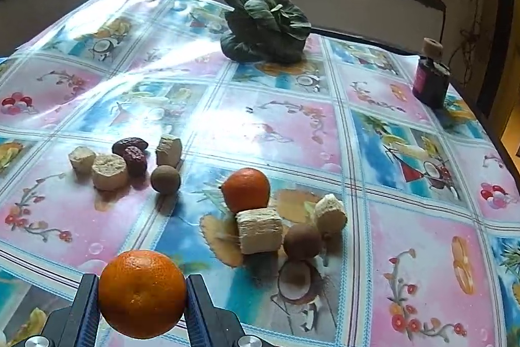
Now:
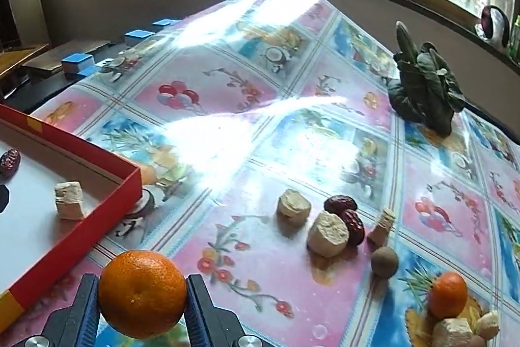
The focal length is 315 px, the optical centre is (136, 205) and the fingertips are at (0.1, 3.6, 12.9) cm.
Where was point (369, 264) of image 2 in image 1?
[150, 185]
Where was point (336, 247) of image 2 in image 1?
[112, 178]
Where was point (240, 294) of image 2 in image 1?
[32, 233]
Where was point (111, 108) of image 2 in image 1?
out of view
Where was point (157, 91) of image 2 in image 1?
[0, 105]
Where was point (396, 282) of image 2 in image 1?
[189, 195]
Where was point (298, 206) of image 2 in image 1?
[80, 157]
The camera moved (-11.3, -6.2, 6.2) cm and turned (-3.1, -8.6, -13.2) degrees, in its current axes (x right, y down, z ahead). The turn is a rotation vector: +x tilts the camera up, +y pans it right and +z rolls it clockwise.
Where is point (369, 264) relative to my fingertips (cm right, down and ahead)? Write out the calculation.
Same point in image 1: (150, 185)
Lens distortion: too large to triangulate
Depth by eye ≈ 18.0 cm
Right of the camera ≈ 17.0 cm
Down from the camera ≈ 4.3 cm
Offset = (right, down, depth) - fingertips = (17.0, 4.3, 18.0) - (0.1, 3.6, 12.9) = (16.9, 0.7, 5.1) cm
If I closed now, would that point be between the fingertips? no
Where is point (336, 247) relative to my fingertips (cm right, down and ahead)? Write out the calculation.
Same point in image 1: (112, 178)
Lens distortion: too large to triangulate
Depth by eye ≈ 18.2 cm
Right of the camera ≈ 13.7 cm
Down from the camera ≈ 2.8 cm
Offset = (right, down, depth) - fingertips = (13.7, 2.8, 18.2) - (0.1, 3.6, 12.9) = (13.6, -0.8, 5.3) cm
If I closed now, would that point be between the fingertips? no
